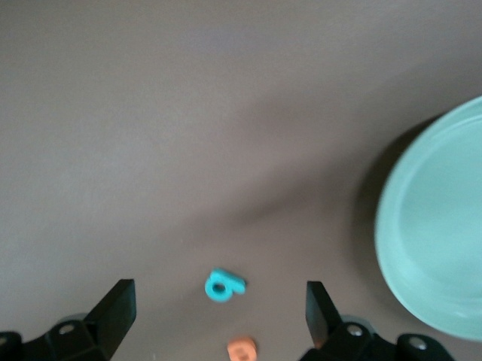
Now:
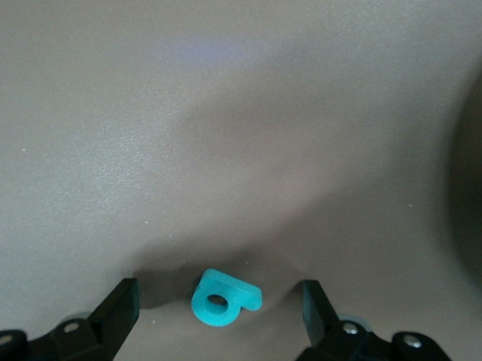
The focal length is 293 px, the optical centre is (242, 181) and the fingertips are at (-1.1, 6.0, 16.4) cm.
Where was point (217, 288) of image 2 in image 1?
[220, 279]
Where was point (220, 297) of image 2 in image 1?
[221, 284]
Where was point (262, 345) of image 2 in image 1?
[244, 313]
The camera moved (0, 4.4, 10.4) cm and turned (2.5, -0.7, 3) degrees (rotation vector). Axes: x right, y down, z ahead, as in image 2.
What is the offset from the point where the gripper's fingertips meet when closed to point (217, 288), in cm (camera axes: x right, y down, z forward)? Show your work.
Same point in image 1: (220, 279)
Lens distortion: small, but the point shifts too little to triangulate reliably
Depth by eye: about 13.7 cm
Right of the camera = (x - centre x) * depth / focal length = (217 - 242) * 13.7 / 293 = -1.2 cm
Down from the camera = (y - centre y) * depth / focal length = (288 - 181) * 13.7 / 293 = 5.0 cm
From the fingertips = (right, down, depth) - fingertips = (-1.2, 5.0, 13.7) - (-1.1, 6.0, 16.4) = (-0.1, -1.0, -2.7) cm
Is that point where the fingertips would close? maybe
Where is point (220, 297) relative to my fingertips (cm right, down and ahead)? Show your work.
Same point in image 1: (221, 284)
Lens distortion: small, but the point shifts too little to triangulate reliably
Depth by eye: about 14.6 cm
Right of the camera = (x - centre x) * depth / focal length = (220 - 242) * 14.6 / 293 = -1.1 cm
Down from the camera = (y - centre y) * depth / focal length = (297 - 181) * 14.6 / 293 = 5.8 cm
From the fingertips = (right, down, depth) - fingertips = (-1.1, 5.8, 14.6) - (-1.1, 6.0, 16.4) = (0.0, -0.2, -1.8) cm
Is that point where the fingertips would close? yes
